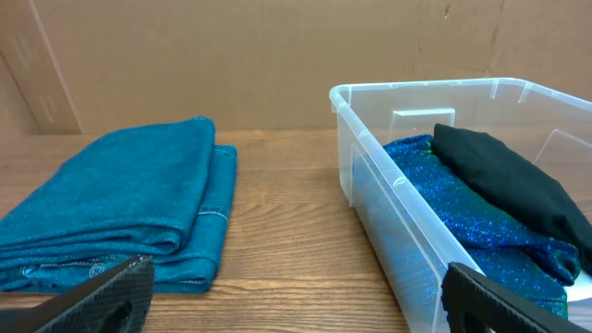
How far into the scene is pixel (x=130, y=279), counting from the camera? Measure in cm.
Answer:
About 8.3 cm from the camera.
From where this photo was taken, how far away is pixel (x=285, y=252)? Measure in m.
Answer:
The depth is 0.325 m.
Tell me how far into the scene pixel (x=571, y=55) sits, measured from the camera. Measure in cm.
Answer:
That's 55.6 cm.
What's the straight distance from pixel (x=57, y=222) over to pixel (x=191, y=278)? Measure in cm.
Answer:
The distance is about 14.7 cm.
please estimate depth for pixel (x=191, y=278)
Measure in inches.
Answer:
Around 10.5 in.
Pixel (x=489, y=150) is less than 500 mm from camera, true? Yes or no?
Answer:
Yes
